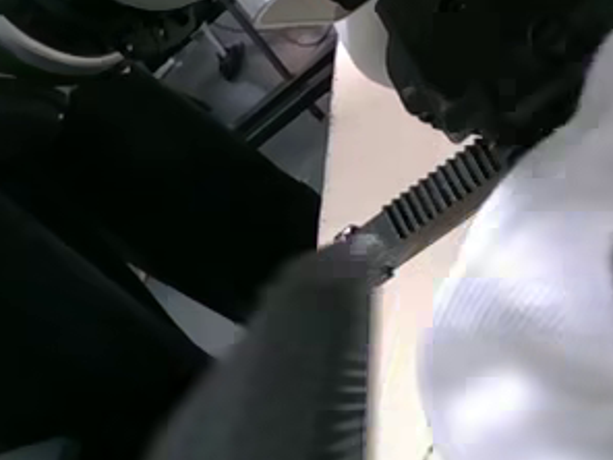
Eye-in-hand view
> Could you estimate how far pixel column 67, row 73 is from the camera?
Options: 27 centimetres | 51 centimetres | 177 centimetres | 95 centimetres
27 centimetres
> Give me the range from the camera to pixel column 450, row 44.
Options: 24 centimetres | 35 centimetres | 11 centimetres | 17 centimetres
11 centimetres
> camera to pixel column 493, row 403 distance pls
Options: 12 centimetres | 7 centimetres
12 centimetres
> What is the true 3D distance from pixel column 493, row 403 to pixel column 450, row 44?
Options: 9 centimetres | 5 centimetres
5 centimetres
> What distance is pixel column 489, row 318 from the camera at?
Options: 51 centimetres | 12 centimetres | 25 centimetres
12 centimetres
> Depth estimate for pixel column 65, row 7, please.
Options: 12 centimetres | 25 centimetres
25 centimetres
